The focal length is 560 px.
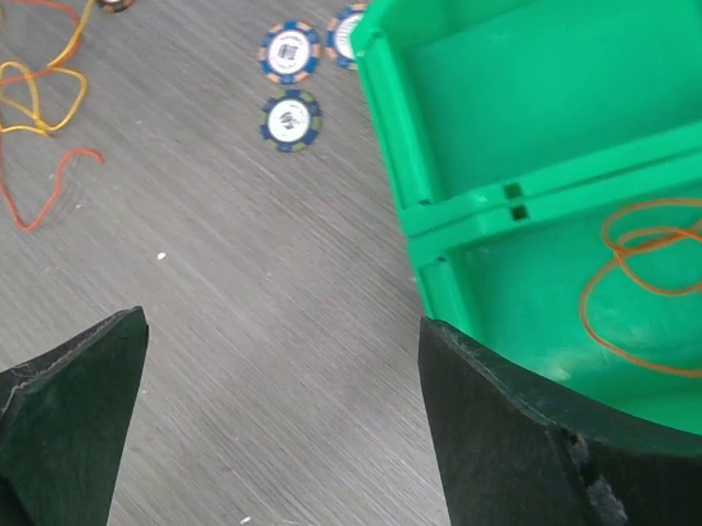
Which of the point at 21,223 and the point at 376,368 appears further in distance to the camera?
the point at 21,223

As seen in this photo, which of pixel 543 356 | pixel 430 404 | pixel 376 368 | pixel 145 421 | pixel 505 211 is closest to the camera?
pixel 430 404

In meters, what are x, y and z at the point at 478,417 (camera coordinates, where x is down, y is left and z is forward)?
(0.029, -0.023, 0.106)

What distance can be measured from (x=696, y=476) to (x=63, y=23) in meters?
0.47

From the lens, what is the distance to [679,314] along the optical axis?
0.30 metres

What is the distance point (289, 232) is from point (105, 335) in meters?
0.24

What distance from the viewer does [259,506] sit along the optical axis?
35.9 centimetres

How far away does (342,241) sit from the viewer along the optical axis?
0.34 metres

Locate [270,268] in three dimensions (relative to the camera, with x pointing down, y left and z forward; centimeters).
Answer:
(0.4, 5.3, 35.7)

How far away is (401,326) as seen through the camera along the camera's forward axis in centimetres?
33.7

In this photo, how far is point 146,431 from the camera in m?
0.38

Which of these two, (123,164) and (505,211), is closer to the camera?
(505,211)

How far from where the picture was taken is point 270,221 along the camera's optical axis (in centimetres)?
35.7

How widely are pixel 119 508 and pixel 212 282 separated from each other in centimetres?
18.2

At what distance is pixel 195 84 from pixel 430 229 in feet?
0.65

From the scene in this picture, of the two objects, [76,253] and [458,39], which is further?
[76,253]

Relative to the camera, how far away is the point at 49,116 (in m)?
0.40

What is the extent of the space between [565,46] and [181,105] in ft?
0.79

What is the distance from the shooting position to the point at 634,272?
0.30 meters

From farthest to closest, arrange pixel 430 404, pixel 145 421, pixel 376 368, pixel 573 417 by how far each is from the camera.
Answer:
pixel 145 421 > pixel 376 368 > pixel 430 404 > pixel 573 417

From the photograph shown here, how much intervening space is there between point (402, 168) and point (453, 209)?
0.05 meters

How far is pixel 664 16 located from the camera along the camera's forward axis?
0.30m

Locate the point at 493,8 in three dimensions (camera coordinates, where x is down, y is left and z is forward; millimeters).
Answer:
(-138, -76, 309)
